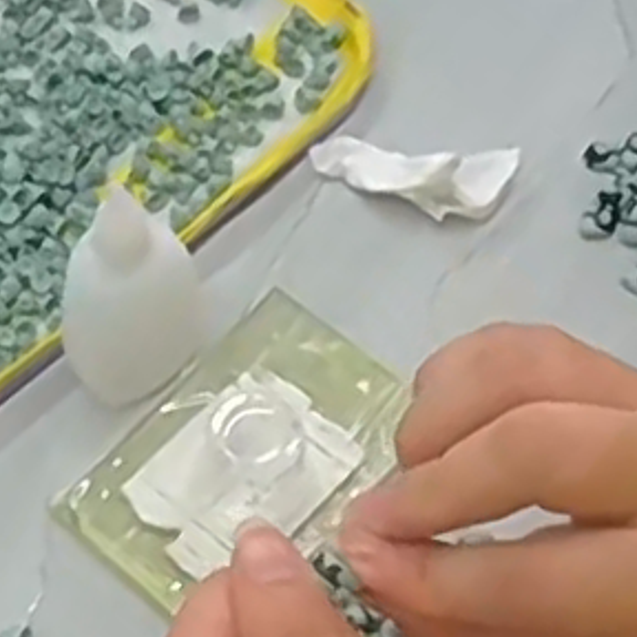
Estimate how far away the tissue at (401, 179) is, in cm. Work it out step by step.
Edge pixels: (309, 158), (515, 174)
True size ≈ 7.1 cm
Apparent size = √((515 - 309)² + (174 - 158)²) = 207 px
Focal length ≈ 1270 px
Distance = focal length · true size / apparent size = 1270 · 7.1 / 207 = 43.6 cm
